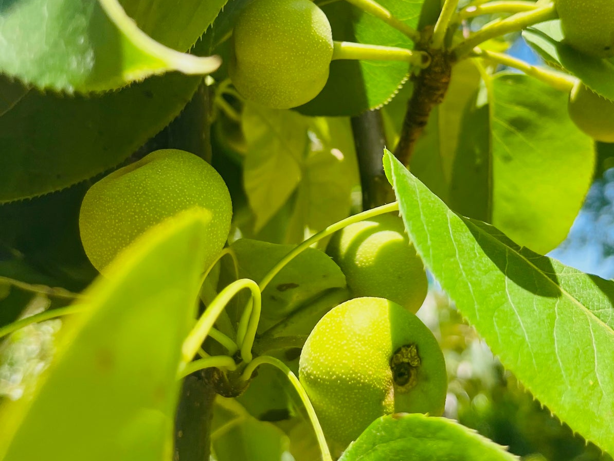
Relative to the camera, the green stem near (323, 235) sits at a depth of 26.5 cm.
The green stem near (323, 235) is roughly 0.2 cm across.
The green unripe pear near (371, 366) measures 2.9 cm across.
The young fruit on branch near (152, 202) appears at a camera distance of 23.3 cm.
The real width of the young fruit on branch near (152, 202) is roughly 3.1 cm.
